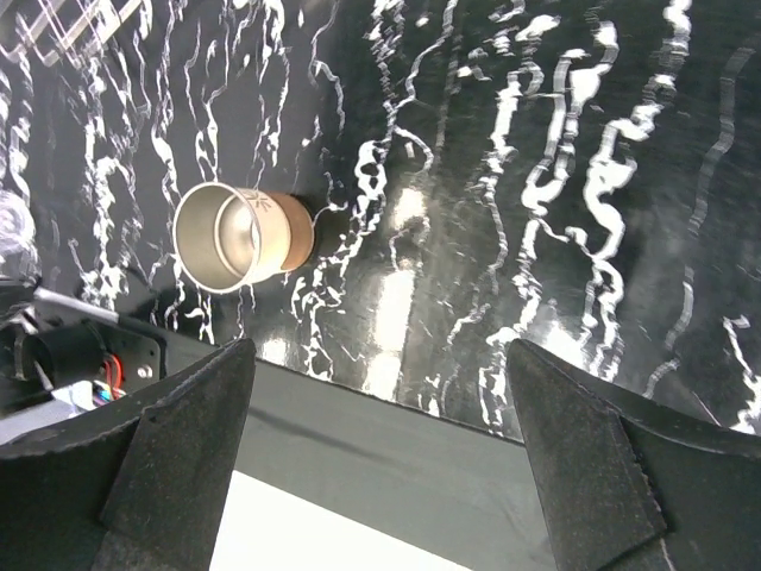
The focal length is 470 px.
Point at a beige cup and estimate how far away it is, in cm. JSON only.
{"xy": [239, 237], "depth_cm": 38.0}
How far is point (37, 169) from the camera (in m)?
0.51
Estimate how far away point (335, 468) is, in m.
0.41
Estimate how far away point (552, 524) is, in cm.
11.3
